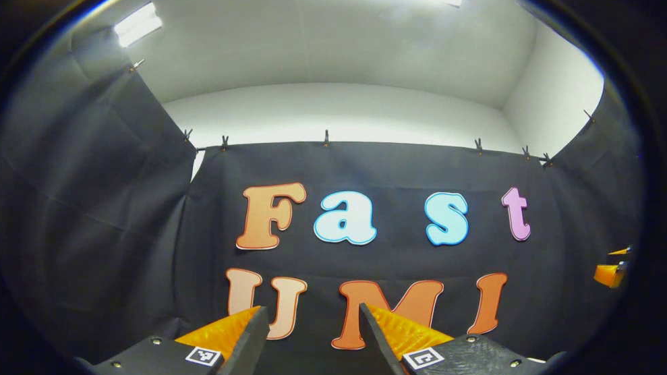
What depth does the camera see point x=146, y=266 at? About 18.2 inches
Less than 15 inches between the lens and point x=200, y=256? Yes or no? No
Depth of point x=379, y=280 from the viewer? About 21.5 inches
